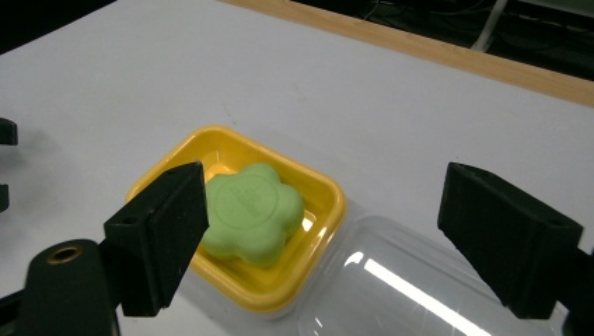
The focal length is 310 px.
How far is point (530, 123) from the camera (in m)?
0.267
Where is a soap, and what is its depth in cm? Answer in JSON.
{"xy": [250, 213], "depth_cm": 17.5}
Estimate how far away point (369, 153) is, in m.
0.255
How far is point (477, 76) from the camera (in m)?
0.310
